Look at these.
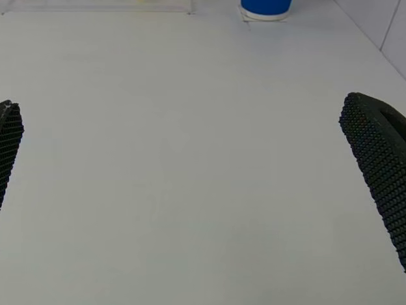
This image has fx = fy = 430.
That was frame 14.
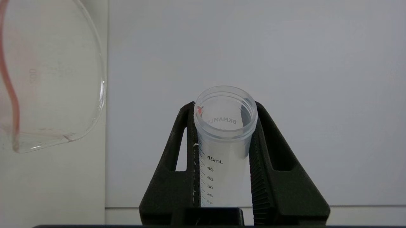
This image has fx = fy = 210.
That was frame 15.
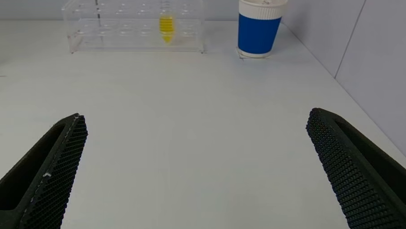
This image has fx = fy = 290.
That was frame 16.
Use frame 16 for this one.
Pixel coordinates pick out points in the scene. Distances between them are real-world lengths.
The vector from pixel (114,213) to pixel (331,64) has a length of 40.3 cm.
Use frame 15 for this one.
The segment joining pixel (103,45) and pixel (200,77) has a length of 18.1 cm.
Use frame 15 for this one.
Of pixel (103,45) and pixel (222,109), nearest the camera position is pixel (222,109).
